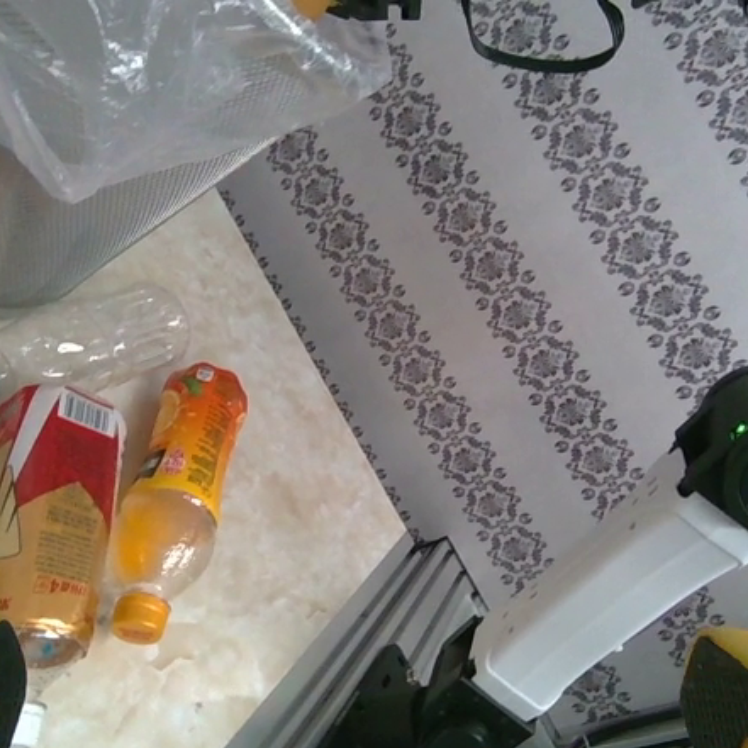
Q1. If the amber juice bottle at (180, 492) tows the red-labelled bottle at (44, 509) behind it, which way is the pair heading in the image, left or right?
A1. right

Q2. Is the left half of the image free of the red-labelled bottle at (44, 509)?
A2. no

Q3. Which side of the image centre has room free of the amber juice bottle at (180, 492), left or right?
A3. right

